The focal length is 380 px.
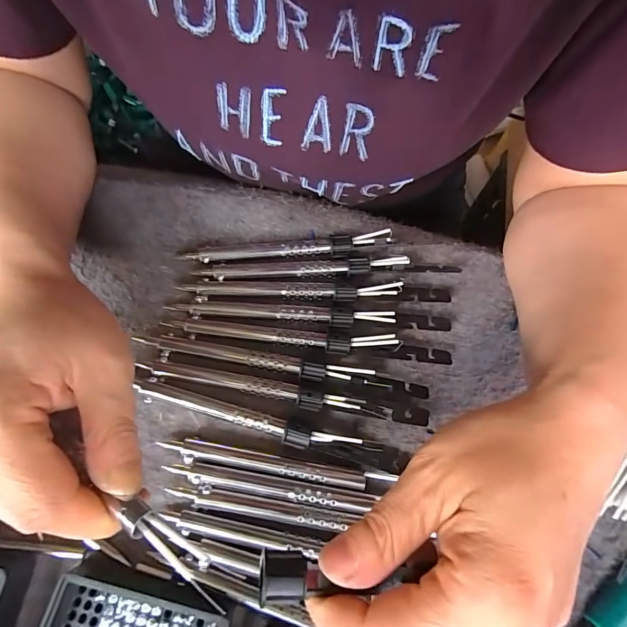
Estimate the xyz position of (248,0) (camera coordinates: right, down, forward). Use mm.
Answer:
(-35, -169, 207)

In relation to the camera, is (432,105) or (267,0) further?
(432,105)

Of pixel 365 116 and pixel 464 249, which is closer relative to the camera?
pixel 365 116

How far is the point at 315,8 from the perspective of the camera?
19.7 centimetres

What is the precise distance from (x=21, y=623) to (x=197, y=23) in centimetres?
33.8

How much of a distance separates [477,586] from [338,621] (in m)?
0.051

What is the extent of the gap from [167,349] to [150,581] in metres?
0.133

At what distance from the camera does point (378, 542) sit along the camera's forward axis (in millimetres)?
145

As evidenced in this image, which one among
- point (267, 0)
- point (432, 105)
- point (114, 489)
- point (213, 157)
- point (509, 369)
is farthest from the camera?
point (213, 157)

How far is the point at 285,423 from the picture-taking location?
23.9cm

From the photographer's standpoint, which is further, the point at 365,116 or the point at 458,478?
the point at 365,116

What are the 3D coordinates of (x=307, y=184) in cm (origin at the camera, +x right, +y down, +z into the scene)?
(-0.5, -9.9, 29.6)

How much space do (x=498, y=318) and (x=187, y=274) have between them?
0.233 m

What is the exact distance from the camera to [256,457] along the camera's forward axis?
0.239 meters

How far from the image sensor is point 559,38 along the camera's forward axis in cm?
19.6

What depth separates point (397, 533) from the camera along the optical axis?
0.479 feet

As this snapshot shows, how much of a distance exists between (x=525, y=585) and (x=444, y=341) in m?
0.168

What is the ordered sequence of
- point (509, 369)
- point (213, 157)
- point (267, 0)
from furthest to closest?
1. point (213, 157)
2. point (509, 369)
3. point (267, 0)

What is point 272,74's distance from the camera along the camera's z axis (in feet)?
0.769

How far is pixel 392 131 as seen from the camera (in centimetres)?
25.1

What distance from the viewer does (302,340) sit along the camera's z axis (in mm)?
258

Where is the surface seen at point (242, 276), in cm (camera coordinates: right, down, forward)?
(-5.2, -2.7, 28.1)

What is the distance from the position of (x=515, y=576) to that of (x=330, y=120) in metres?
0.254
